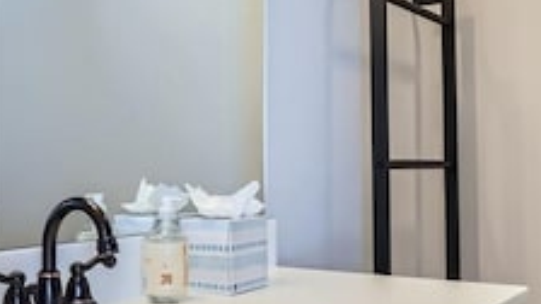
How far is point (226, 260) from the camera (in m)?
1.334
